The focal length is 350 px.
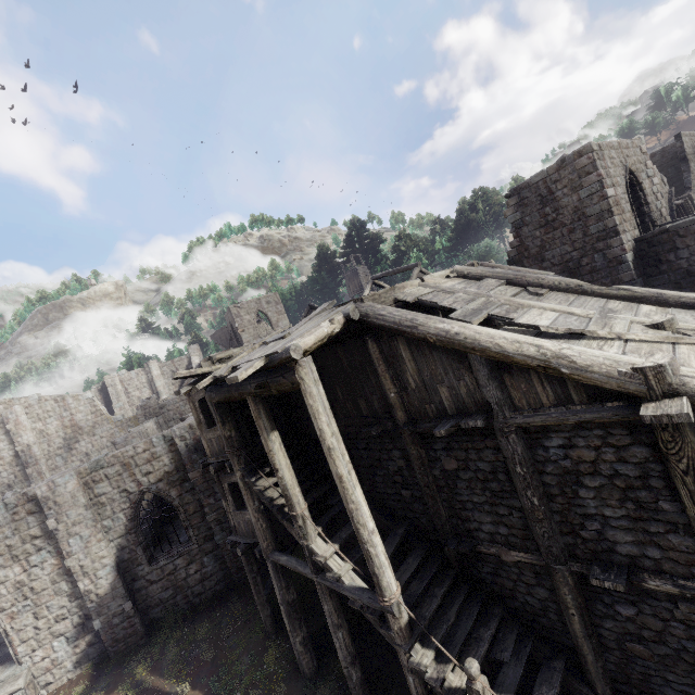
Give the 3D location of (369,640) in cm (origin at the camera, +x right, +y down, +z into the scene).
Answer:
(69, 901, 1070)

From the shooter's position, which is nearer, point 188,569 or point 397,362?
point 397,362

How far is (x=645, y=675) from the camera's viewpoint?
6.11m

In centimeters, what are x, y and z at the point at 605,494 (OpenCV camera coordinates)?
(429, 245, 578)

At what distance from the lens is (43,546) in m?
13.4

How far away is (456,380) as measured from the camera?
714 centimetres

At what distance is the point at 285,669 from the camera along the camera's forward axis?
11.0 m

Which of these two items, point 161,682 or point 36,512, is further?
point 36,512

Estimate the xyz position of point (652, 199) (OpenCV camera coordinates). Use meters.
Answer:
(15.16, -7.38, 17.30)

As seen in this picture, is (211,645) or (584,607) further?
(211,645)

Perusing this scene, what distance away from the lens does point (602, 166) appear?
15109 millimetres

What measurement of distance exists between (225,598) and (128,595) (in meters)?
3.76

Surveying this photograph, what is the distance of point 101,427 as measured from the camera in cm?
3108

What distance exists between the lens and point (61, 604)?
1345cm

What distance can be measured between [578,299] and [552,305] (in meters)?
1.45

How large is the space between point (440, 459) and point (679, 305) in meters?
6.50

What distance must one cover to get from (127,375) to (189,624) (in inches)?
1311

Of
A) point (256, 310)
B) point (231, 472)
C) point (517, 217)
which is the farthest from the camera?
point (256, 310)

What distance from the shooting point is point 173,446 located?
15.1 metres

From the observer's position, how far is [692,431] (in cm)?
475

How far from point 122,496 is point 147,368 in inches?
1182

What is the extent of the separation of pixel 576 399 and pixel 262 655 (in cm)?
1315

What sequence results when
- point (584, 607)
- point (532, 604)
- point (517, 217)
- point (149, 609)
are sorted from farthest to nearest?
point (517, 217)
point (149, 609)
point (532, 604)
point (584, 607)
